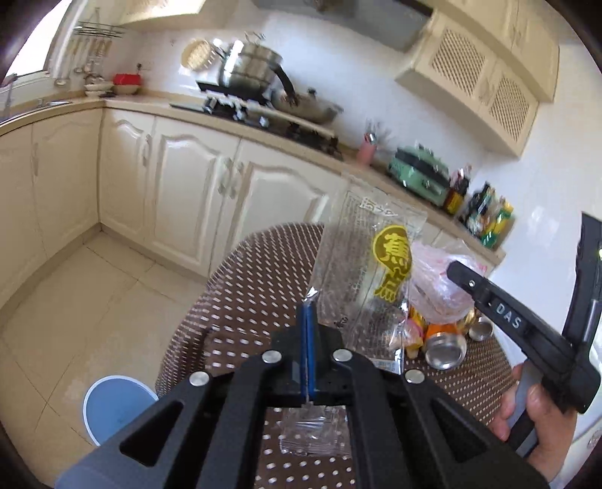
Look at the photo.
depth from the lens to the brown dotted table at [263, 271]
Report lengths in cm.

27.8

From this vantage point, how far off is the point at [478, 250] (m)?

0.791

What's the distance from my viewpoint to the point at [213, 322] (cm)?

19.4

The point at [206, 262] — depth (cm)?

99.0

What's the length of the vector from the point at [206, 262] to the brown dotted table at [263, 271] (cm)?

81.3

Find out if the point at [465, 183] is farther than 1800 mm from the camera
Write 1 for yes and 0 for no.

0

